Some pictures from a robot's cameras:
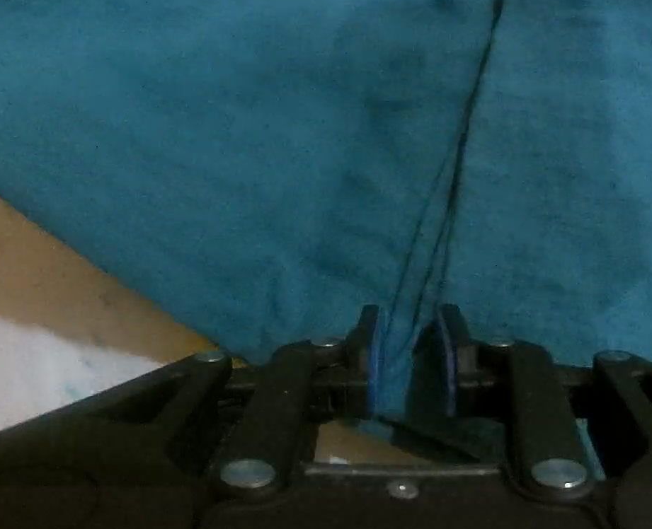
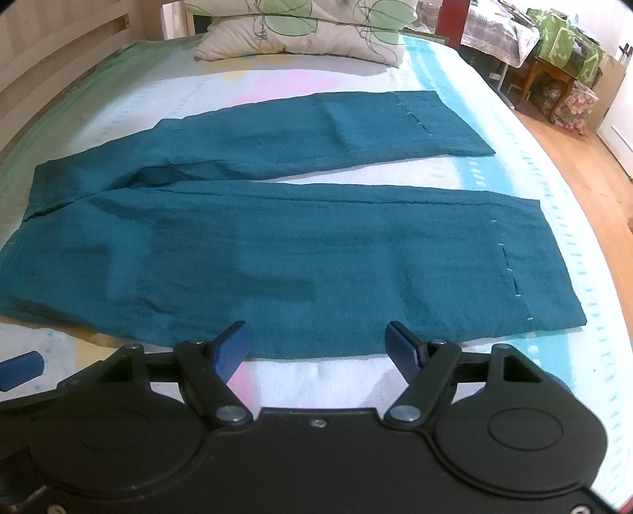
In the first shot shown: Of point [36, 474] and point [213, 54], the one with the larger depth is point [213, 54].
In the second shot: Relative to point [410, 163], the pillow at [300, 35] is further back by 166 mm.
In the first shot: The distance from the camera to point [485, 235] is 143 mm.
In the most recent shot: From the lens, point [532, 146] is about 500 mm away.
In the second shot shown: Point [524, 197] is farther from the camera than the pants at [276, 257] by 92 mm.
